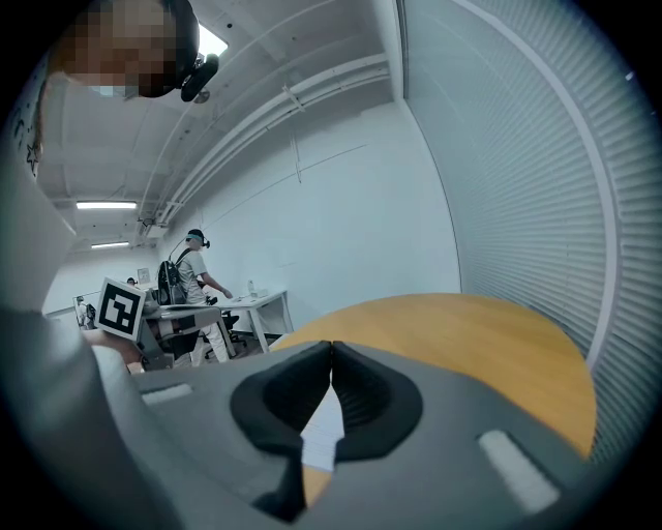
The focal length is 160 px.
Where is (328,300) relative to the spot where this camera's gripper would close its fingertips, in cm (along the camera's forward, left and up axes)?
(171.2, 4.2, -37.2)

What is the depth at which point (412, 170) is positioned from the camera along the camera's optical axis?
1.342 metres

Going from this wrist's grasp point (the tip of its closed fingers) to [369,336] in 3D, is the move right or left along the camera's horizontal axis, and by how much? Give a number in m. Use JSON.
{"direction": "right", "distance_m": 0.145}

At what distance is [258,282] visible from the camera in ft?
7.188

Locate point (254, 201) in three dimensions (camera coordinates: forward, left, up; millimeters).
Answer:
(2064, 1139, 933)

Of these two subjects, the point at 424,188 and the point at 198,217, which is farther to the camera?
the point at 198,217

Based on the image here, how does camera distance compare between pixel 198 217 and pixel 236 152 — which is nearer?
pixel 236 152

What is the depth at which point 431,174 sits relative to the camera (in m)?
1.132

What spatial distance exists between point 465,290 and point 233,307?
7.526 ft

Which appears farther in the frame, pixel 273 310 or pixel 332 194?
pixel 273 310

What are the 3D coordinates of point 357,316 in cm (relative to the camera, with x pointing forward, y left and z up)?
(75.5, -12.4, -25.8)

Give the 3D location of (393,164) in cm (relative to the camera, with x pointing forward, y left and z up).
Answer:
(139.7, -63.3, 104.7)

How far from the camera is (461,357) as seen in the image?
0.982 feet

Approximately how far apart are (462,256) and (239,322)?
3.267 meters

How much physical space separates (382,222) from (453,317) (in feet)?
3.948

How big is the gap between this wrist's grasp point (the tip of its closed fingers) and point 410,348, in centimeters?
43.9

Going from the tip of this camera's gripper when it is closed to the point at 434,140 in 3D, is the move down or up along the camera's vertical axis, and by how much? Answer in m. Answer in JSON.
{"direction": "up", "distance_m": 0.995}

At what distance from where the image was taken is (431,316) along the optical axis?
55.7 cm

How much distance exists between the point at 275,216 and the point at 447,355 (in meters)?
2.135

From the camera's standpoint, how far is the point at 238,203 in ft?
7.204

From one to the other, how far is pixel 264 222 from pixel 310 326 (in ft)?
5.856

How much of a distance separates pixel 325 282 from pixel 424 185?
58.34 inches

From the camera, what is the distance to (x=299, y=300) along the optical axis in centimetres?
196.0

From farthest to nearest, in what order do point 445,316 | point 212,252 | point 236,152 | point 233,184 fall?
point 212,252
point 233,184
point 236,152
point 445,316

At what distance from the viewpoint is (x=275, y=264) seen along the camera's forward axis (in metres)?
2.033

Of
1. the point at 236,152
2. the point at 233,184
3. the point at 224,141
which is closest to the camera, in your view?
the point at 224,141

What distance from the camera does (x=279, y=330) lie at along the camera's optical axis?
2.137 m
